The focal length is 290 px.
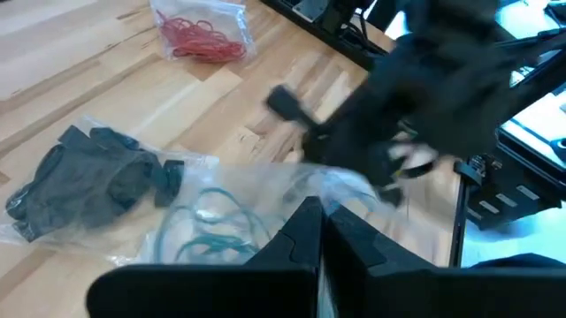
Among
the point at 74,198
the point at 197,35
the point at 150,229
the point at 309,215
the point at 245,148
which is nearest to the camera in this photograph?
the point at 309,215

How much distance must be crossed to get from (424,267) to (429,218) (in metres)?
0.431

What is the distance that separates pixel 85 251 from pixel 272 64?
0.389 meters

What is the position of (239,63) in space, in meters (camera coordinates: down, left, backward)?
(-0.166, 0.078, -0.481)

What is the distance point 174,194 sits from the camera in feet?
1.059

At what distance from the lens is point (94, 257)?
0.899 ft

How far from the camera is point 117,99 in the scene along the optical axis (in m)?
0.371

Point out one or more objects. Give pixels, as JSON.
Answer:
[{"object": "clear bag", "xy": [264, 191]}]

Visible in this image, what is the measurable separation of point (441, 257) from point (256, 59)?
1.408 feet

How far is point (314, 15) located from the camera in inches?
23.24

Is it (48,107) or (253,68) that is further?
(253,68)

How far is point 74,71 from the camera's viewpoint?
0.373 meters

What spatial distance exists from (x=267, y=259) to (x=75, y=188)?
277 millimetres

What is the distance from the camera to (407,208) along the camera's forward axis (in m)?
0.433

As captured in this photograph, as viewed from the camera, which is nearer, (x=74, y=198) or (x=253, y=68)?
(x=74, y=198)

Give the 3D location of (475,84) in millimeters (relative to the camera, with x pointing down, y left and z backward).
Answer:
(-52, -127, -190)

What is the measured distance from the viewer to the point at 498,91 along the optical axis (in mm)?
194

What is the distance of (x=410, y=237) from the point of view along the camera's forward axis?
40.8 centimetres
